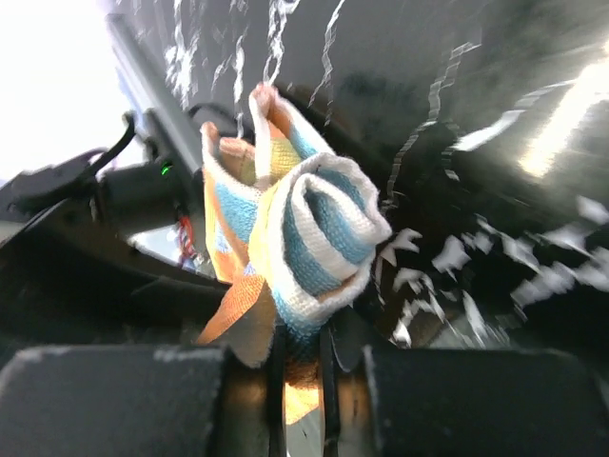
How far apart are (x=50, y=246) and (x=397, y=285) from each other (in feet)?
0.478

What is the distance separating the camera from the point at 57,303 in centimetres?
13.8

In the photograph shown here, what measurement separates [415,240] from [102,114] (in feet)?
1.988

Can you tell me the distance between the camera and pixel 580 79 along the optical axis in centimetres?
7.7

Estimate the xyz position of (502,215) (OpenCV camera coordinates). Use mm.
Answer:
(52, -5, 100)

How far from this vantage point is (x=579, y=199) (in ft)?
0.273

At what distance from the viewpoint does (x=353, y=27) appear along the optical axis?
0.127 meters

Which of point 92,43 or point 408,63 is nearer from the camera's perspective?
point 408,63

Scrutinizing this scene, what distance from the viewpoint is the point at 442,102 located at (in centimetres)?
10.6

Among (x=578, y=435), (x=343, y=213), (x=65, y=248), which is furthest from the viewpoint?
(x=65, y=248)

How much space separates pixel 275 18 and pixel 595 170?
14.1 centimetres

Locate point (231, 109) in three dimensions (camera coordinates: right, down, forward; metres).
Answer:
(-0.047, -0.076, 0.228)

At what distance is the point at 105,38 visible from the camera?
1.666 feet

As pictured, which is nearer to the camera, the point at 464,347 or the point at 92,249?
the point at 464,347

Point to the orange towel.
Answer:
(319, 233)

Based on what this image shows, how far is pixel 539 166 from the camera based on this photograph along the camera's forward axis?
0.089 m

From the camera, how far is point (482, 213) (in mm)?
104
